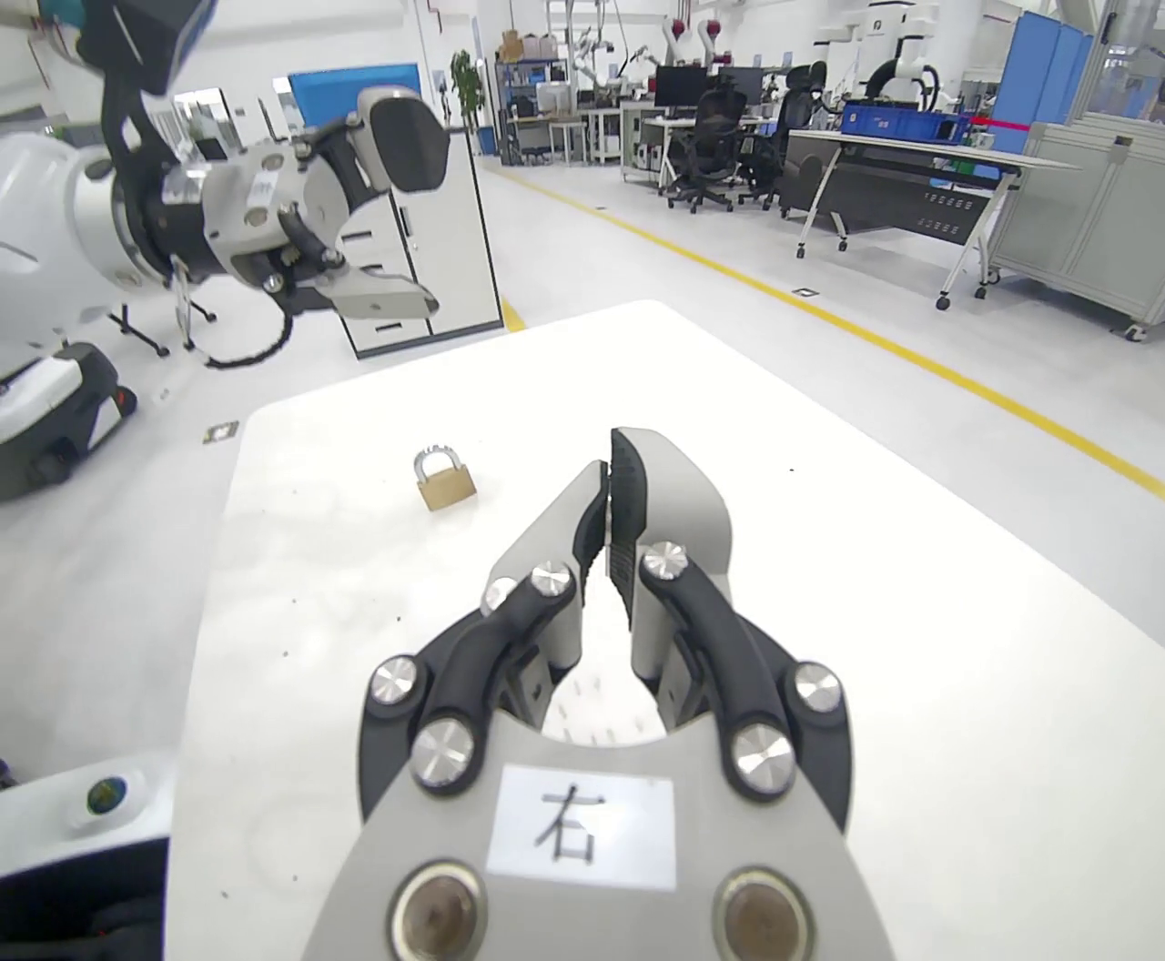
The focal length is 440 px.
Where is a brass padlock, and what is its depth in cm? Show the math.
Pixel: (450, 485)
Edge pixels: (418, 486), (464, 465)
Span in pixels = sqrt((464 - 418)^2 + (486 - 465)^2) = 51 px
Physical span: about 4.3 cm
Distance from the camera = focal length * physical span / span in pixels = 440 * 4.3 / 51 = 37.1 cm
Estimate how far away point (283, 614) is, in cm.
32.6
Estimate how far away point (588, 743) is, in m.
0.239
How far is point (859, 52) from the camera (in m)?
3.074
